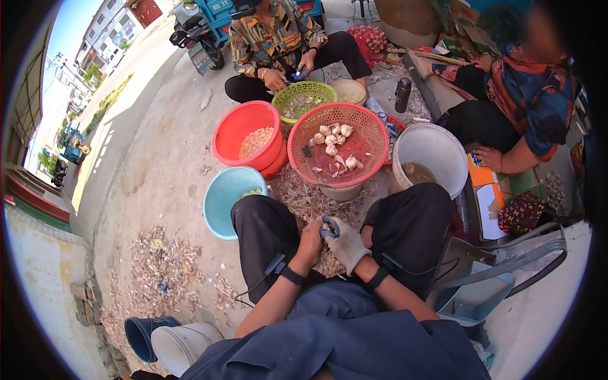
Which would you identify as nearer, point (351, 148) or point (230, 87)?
point (351, 148)

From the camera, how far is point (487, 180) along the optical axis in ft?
1.672

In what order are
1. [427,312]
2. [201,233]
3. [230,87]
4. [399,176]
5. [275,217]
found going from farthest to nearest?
[201,233] > [230,87] > [399,176] > [275,217] > [427,312]

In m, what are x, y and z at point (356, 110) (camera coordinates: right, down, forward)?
(0.237, -0.293, 0.765)

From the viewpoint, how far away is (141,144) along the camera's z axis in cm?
168.1

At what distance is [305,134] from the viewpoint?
0.765m

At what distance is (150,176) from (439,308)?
2.137 metres

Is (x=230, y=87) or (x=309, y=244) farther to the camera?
(x=230, y=87)

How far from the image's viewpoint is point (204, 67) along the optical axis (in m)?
1.469

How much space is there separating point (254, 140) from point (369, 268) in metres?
0.879

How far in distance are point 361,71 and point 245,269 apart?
1036mm

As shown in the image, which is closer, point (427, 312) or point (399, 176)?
point (427, 312)

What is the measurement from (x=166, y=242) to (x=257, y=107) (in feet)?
3.718

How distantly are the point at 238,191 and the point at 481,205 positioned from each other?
1.085 m

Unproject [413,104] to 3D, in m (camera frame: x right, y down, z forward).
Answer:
(0.715, -0.478, 1.016)

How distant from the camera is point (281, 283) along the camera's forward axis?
40.7 centimetres

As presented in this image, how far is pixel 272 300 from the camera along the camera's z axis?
368mm

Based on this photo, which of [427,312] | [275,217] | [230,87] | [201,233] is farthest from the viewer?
[201,233]

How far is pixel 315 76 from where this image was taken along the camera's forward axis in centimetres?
126.5

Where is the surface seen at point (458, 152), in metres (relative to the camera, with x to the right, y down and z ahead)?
(0.596, -0.104, 0.552)

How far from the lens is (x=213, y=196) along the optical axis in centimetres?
83.6

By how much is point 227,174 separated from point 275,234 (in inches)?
19.46

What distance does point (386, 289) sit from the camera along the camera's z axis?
0.354 meters
